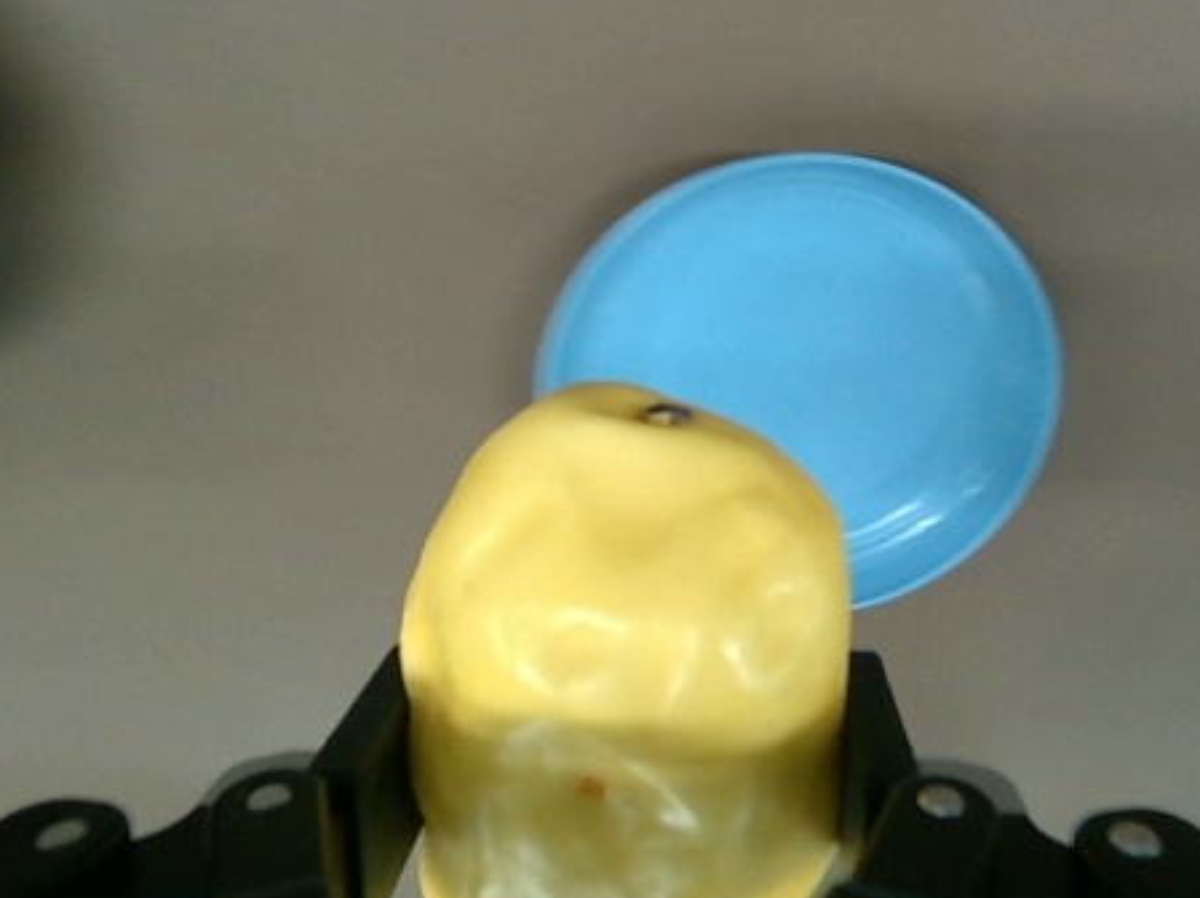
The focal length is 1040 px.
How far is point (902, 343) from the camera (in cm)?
40.9
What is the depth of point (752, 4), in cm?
36.3
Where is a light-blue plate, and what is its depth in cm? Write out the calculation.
Position in the image: (819, 297)
Edge pixels: (631, 215), (1031, 483)
Size in the image = sqrt((1031 - 631)^2 + (483 - 215)^2) = 481 px
Physical size ≈ 19.2 cm
Distance = focal length * physical size / size in the image = 1040 * 19.2 / 481 = 41.5 cm
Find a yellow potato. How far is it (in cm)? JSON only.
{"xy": [629, 624], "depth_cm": 12.0}
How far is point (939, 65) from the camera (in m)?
0.373
